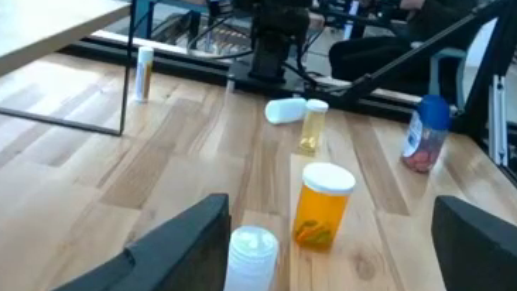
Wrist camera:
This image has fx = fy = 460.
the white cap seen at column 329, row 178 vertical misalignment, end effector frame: 108 mm down
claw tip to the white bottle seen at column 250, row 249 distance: 192 mm
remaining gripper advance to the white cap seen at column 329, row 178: 255 mm
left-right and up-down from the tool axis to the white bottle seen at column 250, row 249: 42 mm to the left; 110 mm down
